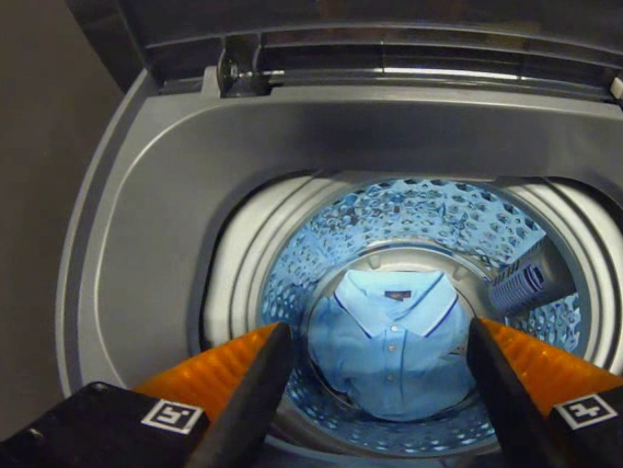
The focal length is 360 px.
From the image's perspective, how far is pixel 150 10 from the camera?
13.6 centimetres

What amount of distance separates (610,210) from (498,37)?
13.8cm

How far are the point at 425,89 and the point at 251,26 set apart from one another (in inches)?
3.66

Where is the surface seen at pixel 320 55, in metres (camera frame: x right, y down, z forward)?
(0.001, -0.101, 0.159)

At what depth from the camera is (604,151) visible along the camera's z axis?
137 mm

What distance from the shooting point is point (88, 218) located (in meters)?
0.15

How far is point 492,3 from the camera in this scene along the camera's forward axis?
10.9 centimetres

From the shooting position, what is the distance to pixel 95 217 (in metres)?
0.15

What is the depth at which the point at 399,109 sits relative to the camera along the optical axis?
0.15m

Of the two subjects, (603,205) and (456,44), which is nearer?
(456,44)

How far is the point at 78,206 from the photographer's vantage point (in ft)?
0.49

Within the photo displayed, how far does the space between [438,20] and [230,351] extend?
184 mm

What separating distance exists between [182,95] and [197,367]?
15.4 cm

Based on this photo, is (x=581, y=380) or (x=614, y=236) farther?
(x=614, y=236)

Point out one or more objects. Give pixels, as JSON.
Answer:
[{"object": "blue shirt", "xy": [384, 350]}, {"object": "washing machine", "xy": [142, 219]}]

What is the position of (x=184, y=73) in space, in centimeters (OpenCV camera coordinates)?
(-7.9, -10.2, 18.1)

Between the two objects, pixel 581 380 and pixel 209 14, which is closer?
pixel 581 380

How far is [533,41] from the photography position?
0.12 m
